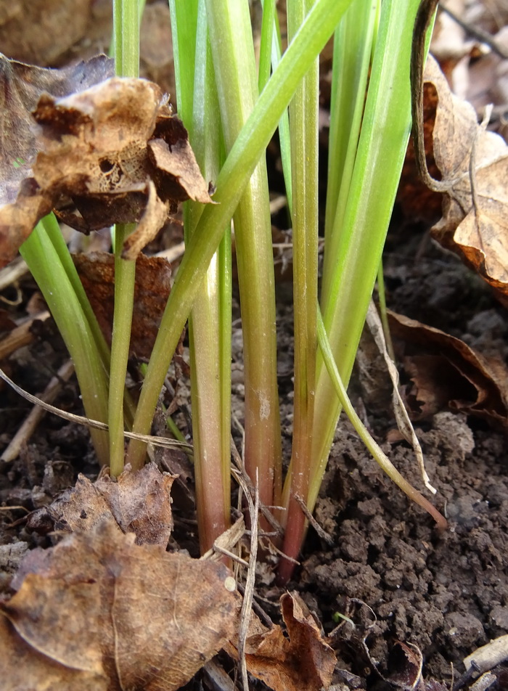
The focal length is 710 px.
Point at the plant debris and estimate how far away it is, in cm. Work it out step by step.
Location: (114, 505)
Opposite edges: (30, 517), (169, 501)
Apparent size = √((169 − 30)² + (517 − 501)²) = 140 px
Actual size ≈ 2.3 cm
Distance = focal length × actual size / apparent size = 710 × 2.3 / 140 = 11.7 cm
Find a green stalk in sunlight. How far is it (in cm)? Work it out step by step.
Location: (70, 327)
Opposite edges: (37, 225), (107, 462)
Apparent size = √((107 − 37)² + (462 − 225)²) = 247 px
Actual size ≈ 4.5 cm
Distance = focal length × actual size / apparent size = 710 × 4.5 / 247 = 12.9 cm
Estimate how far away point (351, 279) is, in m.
0.128
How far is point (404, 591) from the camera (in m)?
0.124
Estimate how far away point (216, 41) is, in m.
0.114
